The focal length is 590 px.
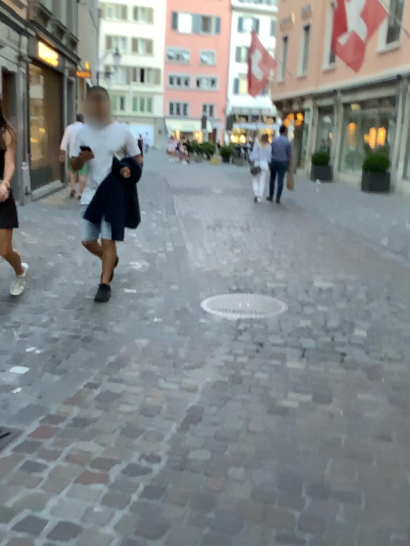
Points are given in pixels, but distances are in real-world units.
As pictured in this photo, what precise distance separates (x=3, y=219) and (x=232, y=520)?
3.03 metres

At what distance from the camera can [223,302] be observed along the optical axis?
4.84 m

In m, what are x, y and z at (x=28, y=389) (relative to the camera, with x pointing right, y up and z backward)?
(-0.92, -0.61, -3.05)

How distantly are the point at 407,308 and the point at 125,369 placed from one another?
2589 millimetres

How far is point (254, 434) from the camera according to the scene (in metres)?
2.66

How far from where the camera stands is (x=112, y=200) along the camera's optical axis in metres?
4.52

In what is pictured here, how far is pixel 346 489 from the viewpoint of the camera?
89.2 inches

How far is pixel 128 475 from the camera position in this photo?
228 centimetres

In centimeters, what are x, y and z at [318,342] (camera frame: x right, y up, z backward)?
(77, -47, -401)

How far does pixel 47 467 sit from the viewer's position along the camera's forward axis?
2318 mm

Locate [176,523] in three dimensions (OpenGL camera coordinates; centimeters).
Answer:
(-10, -85, -201)

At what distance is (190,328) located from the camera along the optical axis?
4173 mm

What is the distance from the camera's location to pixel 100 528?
1.96m

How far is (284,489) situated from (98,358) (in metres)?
1.61

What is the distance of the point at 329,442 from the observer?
8.59 ft

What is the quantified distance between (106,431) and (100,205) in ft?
7.64
